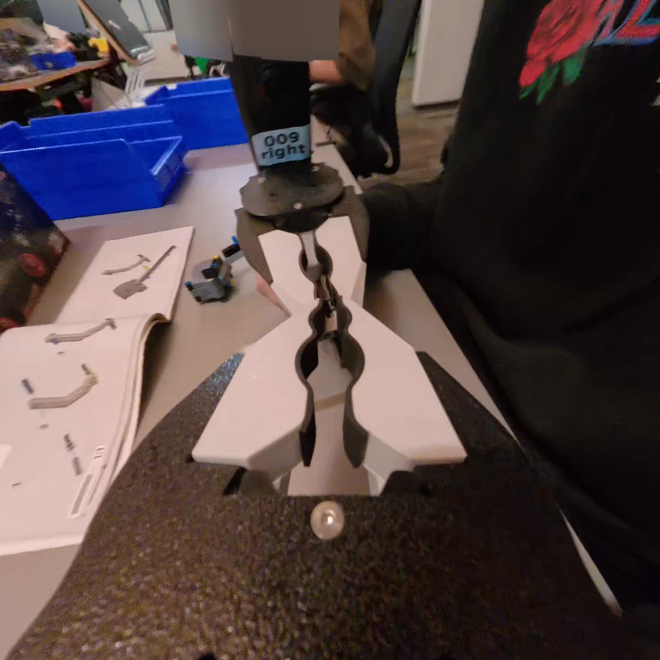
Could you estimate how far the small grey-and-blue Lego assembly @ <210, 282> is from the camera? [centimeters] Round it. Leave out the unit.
28
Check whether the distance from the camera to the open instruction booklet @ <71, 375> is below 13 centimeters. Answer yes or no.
No.
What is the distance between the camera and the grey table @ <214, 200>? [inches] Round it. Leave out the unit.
19
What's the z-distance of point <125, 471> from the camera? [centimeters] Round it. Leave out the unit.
6
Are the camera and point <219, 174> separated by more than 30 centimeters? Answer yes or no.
Yes.
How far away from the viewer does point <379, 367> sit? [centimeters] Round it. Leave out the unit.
9
